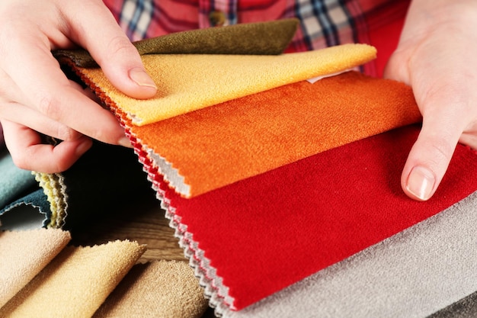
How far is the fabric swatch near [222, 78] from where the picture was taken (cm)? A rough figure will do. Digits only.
41
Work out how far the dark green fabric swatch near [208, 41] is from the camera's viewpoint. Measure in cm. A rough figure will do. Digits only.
46
